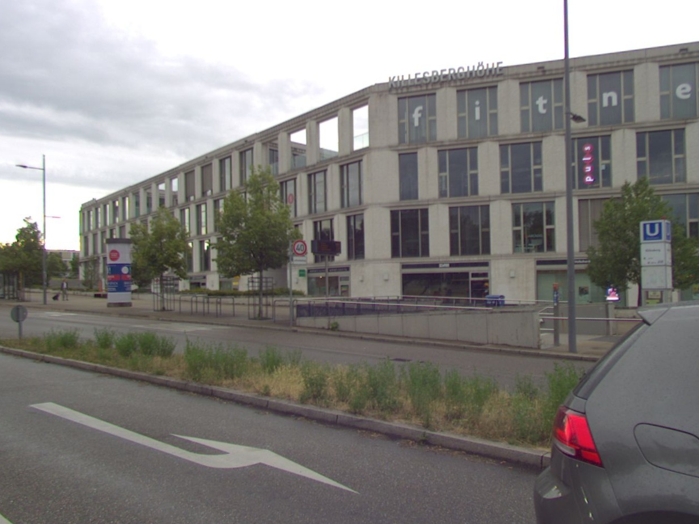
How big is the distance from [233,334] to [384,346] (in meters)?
6.28

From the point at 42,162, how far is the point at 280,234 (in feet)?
81.8

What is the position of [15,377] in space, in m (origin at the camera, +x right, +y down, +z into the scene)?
(-5.55, 1.86, 9.42)

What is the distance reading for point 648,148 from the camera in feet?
117

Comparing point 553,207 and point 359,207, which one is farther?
point 359,207

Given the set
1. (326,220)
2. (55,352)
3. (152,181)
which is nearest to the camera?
(55,352)

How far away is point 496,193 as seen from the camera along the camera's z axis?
3820cm

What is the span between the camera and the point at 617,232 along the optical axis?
26.1m

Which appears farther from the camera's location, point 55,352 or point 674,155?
point 674,155

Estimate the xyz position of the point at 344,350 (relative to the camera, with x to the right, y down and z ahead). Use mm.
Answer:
(-128, 2314, 15143)

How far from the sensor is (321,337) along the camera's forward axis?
62.5 feet

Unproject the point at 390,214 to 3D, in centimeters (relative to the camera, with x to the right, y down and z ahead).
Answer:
(295, -334, 4067)

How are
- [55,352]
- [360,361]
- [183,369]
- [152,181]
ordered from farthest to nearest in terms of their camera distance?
1. [152,181]
2. [360,361]
3. [55,352]
4. [183,369]

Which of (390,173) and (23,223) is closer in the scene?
(390,173)

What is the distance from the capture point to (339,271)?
43.6m

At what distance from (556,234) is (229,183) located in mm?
33475

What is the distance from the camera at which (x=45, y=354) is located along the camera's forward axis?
38.1 ft

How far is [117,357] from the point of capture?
1083cm

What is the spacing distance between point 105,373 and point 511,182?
109ft

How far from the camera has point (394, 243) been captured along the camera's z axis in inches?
1591

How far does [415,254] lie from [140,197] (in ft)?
160

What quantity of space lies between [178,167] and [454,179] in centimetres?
3497

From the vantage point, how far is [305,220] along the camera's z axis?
154 feet
